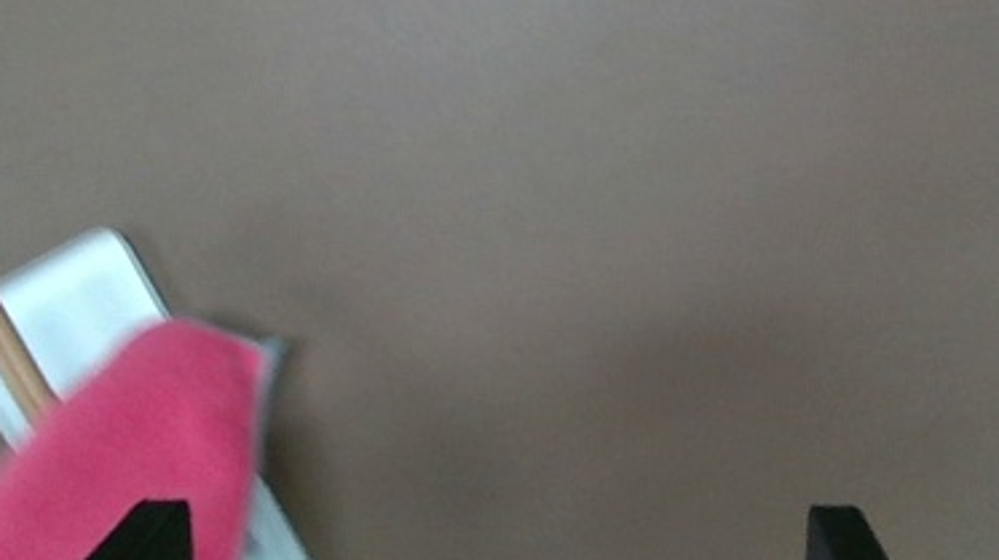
**How far must I push the gripper forward so the fingertips line up with the pink cloth near (167, 424) in cm?**
~25.6 centimeters

**is the gripper right of the pink cloth near (167, 424)
Return a boolean.**
True

